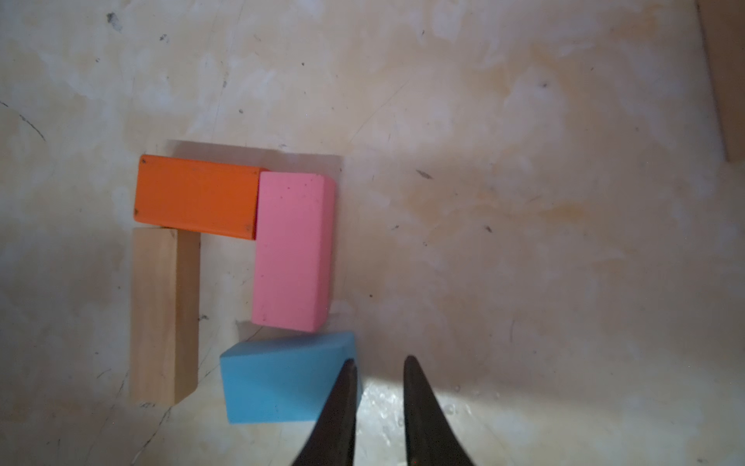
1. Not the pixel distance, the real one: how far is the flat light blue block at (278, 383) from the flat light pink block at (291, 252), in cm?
It's about 5.2 cm.
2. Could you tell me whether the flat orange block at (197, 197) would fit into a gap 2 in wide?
yes
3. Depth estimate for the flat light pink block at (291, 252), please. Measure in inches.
Its depth is about 4.3 in.
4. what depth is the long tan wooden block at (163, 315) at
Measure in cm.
It's 11.9 cm away.
